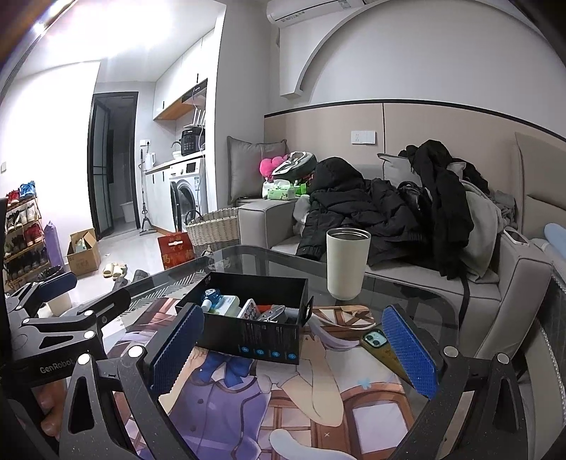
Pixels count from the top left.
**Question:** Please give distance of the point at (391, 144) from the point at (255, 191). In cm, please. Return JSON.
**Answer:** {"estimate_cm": 99.9}

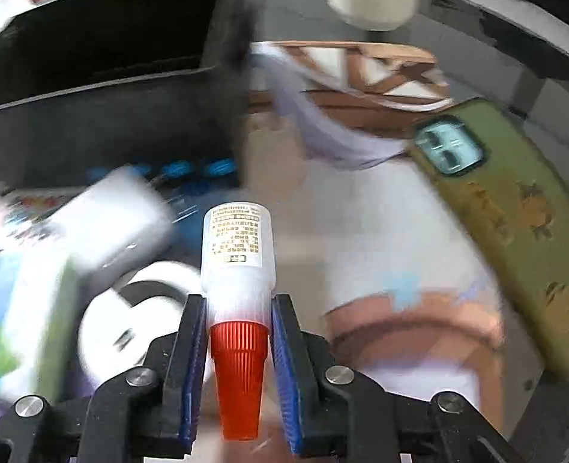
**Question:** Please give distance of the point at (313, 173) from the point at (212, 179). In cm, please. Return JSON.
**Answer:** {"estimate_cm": 5.1}

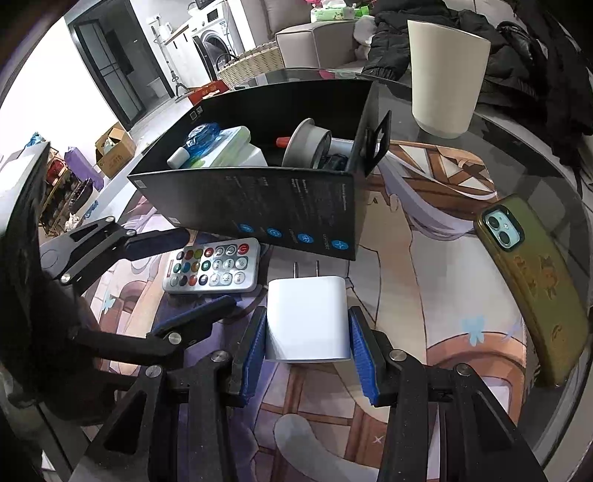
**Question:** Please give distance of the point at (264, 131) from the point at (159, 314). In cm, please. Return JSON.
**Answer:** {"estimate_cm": 18.9}

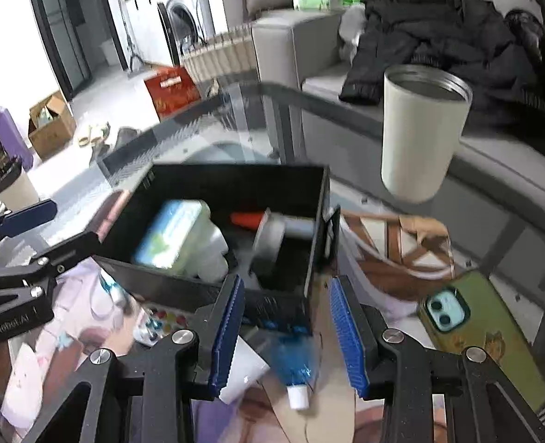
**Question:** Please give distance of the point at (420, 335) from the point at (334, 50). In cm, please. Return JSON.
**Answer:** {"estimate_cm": 86.1}

